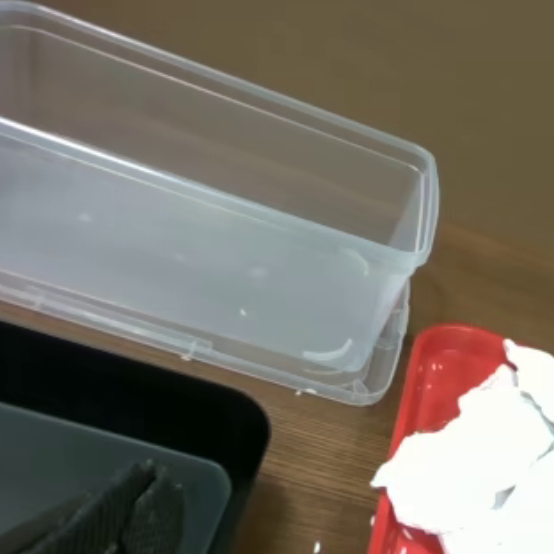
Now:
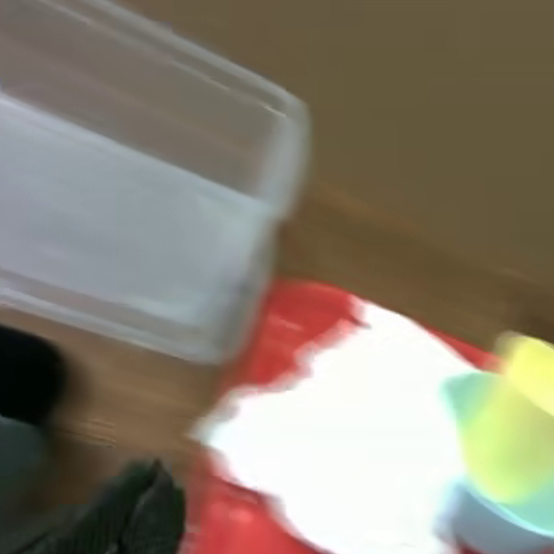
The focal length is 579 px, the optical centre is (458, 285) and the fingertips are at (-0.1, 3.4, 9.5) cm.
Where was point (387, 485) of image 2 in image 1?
[541, 525]
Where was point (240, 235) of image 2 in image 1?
[387, 285]
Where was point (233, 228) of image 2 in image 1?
[381, 279]
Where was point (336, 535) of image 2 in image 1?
out of view
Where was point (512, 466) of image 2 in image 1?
out of view
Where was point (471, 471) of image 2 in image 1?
out of view
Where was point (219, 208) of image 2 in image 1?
[367, 262]
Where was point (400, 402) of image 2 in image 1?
[549, 440]
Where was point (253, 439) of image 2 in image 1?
[414, 479]
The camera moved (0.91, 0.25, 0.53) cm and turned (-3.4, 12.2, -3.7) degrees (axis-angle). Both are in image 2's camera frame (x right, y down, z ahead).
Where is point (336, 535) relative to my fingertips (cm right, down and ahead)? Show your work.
Match in image 1: out of view, so can't triangulate
Depth ≈ 27.3 cm
Right of the camera = (x - centre x) * depth / focal length = (336 - 458) * 27.3 / 579 = -5.8 cm
Down from the camera = (y - centre y) * depth / focal length = (535 - 285) * 27.3 / 579 = 11.8 cm
Offset = (right, down, depth) - fingertips = (-5.8, 11.8, 27.3) - (-0.1, 3.4, 9.5) = (-5.7, 8.4, 17.8) cm
Between the fingers? no
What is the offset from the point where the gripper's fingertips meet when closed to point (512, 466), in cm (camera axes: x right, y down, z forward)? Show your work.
Match in image 1: out of view, so can't triangulate
Depth ≈ 33.3 cm
Right of the camera = (x - centre x) * depth / focal length = (512 - 458) * 33.3 / 579 = 3.1 cm
Down from the camera = (y - centre y) * depth / focal length = (466 - 285) * 33.3 / 579 = 10.4 cm
Offset = (right, down, depth) - fingertips = (3.1, 10.4, 33.3) - (-0.1, 3.4, 9.5) = (3.2, 7.0, 23.8) cm
Between the fingers? no
